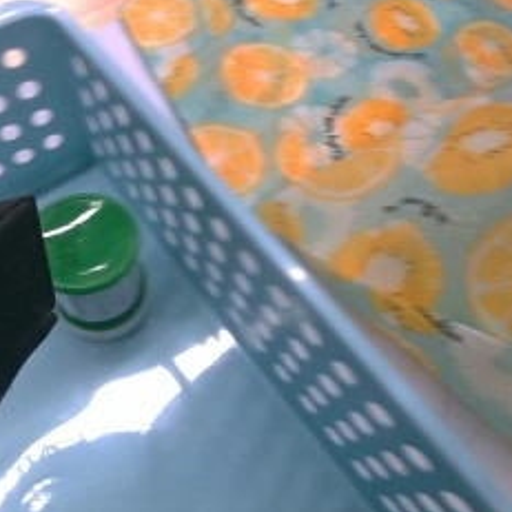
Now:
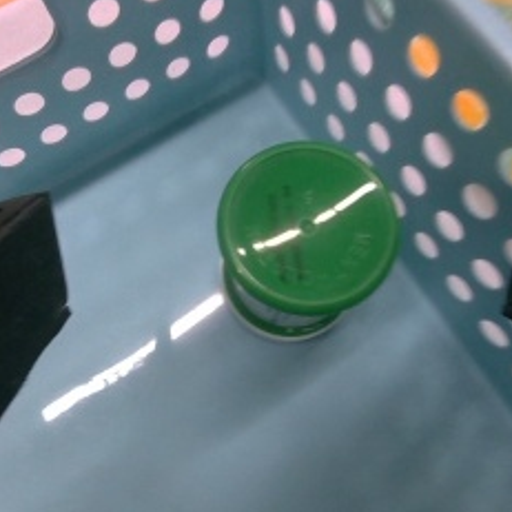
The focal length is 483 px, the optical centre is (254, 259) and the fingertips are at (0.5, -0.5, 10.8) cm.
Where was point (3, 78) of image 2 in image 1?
out of view
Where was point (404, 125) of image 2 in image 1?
[176, 184]
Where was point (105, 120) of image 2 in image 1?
out of view
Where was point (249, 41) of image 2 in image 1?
[77, 137]
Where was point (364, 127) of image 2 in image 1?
[155, 188]
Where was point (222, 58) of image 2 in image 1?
[59, 149]
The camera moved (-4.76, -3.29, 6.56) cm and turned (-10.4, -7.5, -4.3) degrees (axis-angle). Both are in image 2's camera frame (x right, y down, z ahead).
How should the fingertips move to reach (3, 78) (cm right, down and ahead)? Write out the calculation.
Match in image 1: out of view, so can't triangulate
Estimated depth ≈ 12.4 cm
Right of the camera = (x - centre x) × depth / focal length = (3 - 254) × 12.4 / 483 = -6.4 cm
Down from the camera = (y - centre y) × depth / focal length = (78 - 259) × 12.4 / 483 = -4.6 cm
Offset = (right, down, depth) - fingertips = (-6.4, -4.6, 12.4) - (0.5, -0.5, 10.8) = (-6.9, -4.1, 1.6) cm
Would closing now pinch that exact spot? no
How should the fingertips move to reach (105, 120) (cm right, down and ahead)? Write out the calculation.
Match in image 1: out of view, so can't triangulate
Estimated depth ≈ 15.6 cm
Right of the camera = (x - centre x) × depth / focal length = (105 - 254) × 15.6 / 483 = -4.8 cm
Down from the camera = (y - centre y) × depth / focal length = (120 - 259) × 15.6 / 483 = -4.5 cm
Offset = (right, down, depth) - fingertips = (-4.8, -4.5, 15.6) - (0.5, -0.5, 10.8) = (-5.3, -4.0, 4.8) cm
Would closing now pinch that exact spot? no
